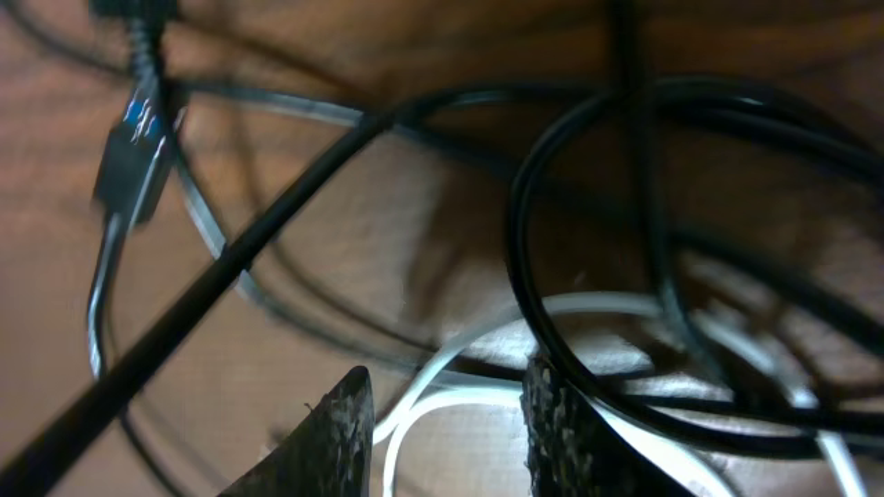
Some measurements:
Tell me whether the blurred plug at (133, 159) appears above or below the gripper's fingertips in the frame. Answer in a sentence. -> The blurred plug at (133, 159) appears above the gripper's fingertips in the frame.
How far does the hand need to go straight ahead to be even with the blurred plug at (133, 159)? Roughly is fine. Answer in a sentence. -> For the fingertips to be even with the blurred plug at (133, 159), the arm must advance 4 centimeters.
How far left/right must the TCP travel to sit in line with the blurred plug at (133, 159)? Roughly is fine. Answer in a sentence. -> Compared with the fingertips, the blurred plug at (133, 159) sits off to the side by 8 centimeters left.
